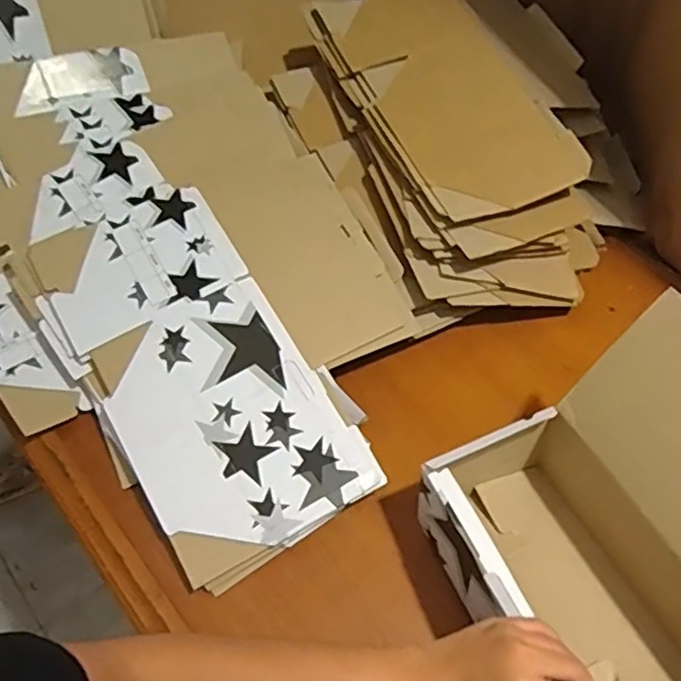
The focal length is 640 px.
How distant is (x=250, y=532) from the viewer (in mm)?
592

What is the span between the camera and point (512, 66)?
2.740 ft

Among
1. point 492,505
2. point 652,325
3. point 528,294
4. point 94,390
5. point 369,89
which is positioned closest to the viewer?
point 652,325

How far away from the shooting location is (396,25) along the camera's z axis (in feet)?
2.889

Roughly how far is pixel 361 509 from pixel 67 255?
429mm

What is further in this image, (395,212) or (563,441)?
(395,212)

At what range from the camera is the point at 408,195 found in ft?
2.517

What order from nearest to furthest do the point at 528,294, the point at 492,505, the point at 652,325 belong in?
the point at 652,325
the point at 492,505
the point at 528,294

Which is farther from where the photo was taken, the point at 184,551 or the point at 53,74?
the point at 53,74

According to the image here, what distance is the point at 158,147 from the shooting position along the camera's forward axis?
2.717 ft

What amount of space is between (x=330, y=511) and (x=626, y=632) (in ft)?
0.934

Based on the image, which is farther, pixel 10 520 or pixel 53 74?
pixel 10 520

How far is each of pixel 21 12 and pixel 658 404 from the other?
0.796 meters

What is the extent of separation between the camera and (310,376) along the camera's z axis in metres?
0.670

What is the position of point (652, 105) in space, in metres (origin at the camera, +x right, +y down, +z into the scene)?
(0.387, -0.285, 0.813)

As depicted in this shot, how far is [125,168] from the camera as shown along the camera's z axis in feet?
2.643

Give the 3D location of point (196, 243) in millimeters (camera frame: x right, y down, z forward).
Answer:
(-162, -106, 744)

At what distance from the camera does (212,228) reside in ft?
2.476

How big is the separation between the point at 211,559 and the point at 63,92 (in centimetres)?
59.5

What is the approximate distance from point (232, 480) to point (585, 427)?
34.1cm

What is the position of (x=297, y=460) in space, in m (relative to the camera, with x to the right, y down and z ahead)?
(-0.043, 0.122, 0.626)

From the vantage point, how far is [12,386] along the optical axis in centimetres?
70.2

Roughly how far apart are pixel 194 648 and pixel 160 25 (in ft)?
2.621
